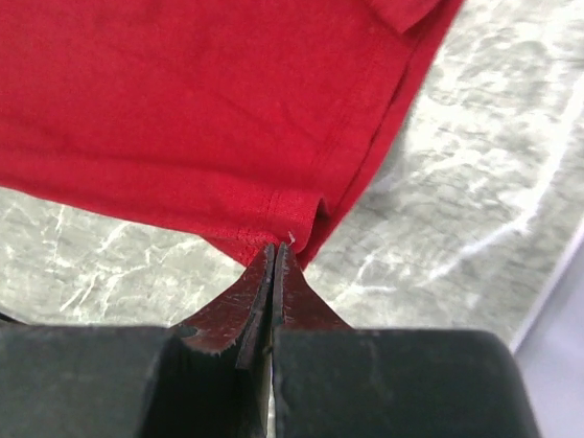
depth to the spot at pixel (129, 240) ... 28.1 centimeters
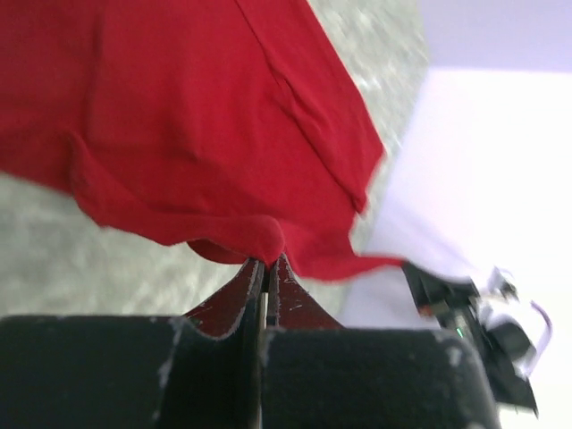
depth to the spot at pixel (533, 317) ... 66.4 centimeters
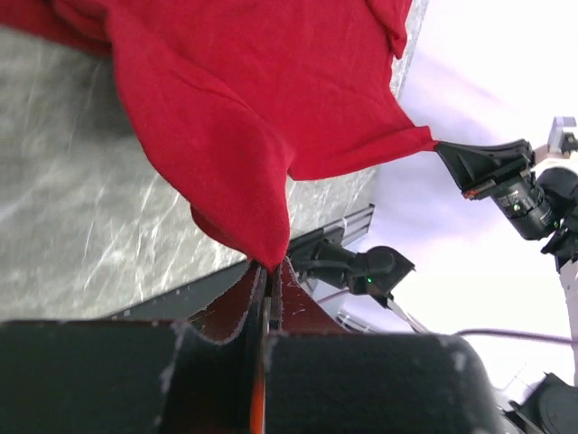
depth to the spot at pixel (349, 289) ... 56.7 centimeters
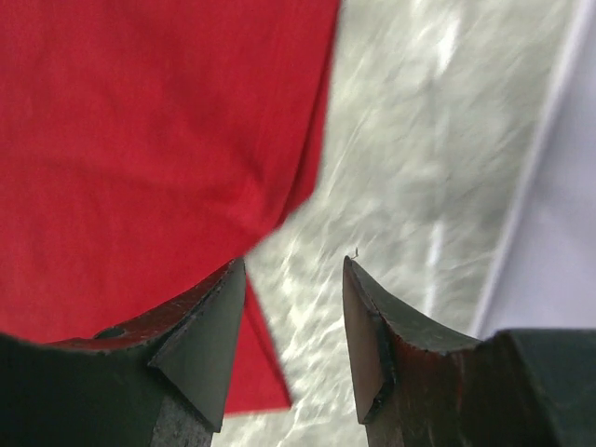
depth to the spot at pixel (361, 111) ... 19.5 centimeters
